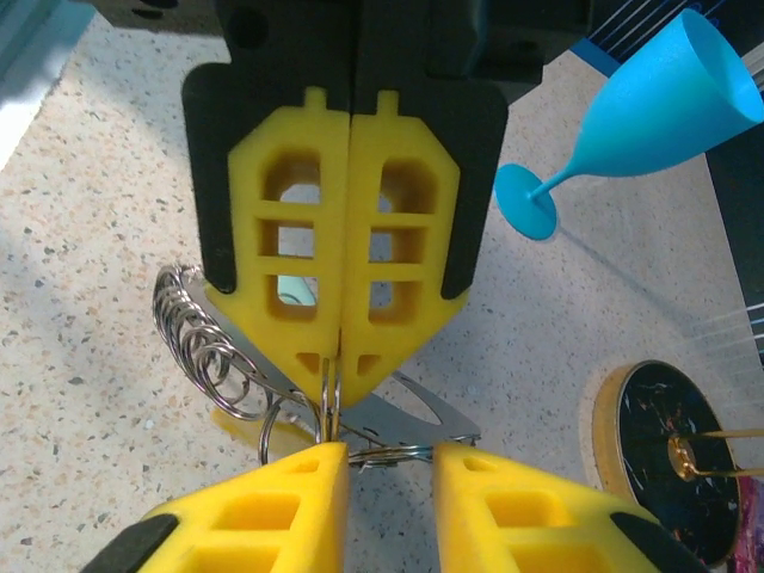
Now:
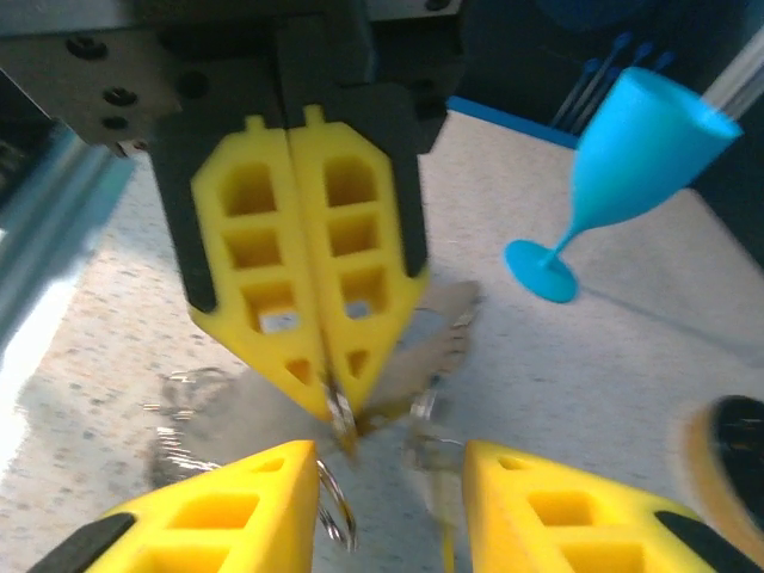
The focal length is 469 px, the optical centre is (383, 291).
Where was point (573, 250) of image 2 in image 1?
[563, 188]
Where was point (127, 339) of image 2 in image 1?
[87, 190]
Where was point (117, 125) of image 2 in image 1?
moved
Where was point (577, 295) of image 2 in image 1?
[552, 235]
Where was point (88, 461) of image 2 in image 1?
[38, 309]
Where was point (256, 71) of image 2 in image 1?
moved
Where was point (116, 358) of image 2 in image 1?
[74, 209]
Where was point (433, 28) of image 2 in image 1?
moved
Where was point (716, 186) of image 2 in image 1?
[727, 150]
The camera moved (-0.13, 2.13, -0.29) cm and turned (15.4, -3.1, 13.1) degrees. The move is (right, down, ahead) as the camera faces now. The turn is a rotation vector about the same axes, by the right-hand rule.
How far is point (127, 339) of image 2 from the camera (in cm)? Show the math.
Same point in image 1: (87, 190)
Lens distortion: small
Corrected for the turn = (87, 190) rotated by (-15.4, 3.1, -13.1) degrees = (121, 382)
Parallax in y = 382 − 339 = 43 px
Pixels from centre = 382 − 291 = 91 px
Depth = (focal length × move down − pixels from centre × move ahead) / parallax = (469 × 2.13 − 91 × (-0.29)) / 43 = (998.97 − (-26.39)) / 43 = 1025.36 / 43 = 23.8 cm
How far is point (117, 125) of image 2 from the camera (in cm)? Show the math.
Same point in image 1: it moved, so can't triangulate
Depth by eye ≈ 10.8 cm
